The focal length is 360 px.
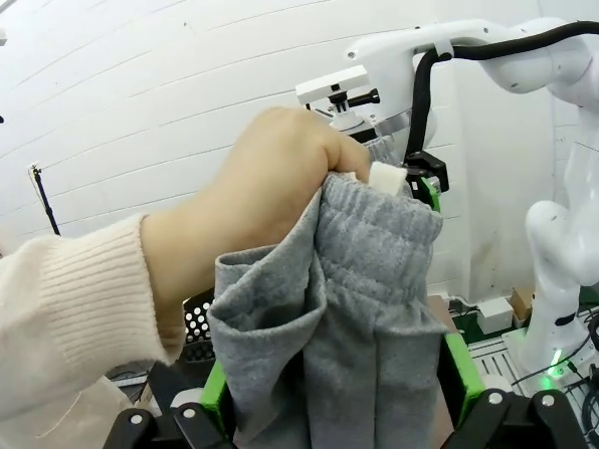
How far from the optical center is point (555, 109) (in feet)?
4.94

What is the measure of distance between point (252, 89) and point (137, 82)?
617 mm

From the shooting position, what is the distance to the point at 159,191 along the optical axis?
1839 millimetres

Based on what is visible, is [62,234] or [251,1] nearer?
[251,1]

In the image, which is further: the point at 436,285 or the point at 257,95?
the point at 436,285

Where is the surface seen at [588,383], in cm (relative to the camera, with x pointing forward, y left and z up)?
(60.2, -68.4, -37.4)

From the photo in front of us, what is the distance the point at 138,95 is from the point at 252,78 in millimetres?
610

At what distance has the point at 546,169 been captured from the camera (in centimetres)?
160.9

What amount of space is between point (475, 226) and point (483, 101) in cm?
64.4

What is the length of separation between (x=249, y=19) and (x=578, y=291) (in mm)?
1694

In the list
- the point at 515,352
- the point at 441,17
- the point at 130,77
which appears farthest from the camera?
the point at 130,77

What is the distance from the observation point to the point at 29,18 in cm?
146.0

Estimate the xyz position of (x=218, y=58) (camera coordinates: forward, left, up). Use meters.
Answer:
(1.618, 0.395, 0.808)

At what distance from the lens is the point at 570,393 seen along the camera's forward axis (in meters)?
0.61

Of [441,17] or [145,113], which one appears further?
[145,113]

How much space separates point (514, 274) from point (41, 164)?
9.442 feet

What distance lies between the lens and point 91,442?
0.45 metres

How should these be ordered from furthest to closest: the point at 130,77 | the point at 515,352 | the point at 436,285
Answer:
the point at 436,285 > the point at 130,77 > the point at 515,352

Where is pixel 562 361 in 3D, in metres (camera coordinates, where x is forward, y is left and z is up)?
(0.657, -0.622, -0.322)

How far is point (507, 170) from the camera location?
5.353 feet

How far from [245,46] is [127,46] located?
638mm

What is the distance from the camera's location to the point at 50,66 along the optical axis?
159.5 centimetres

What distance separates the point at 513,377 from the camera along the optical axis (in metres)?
0.72
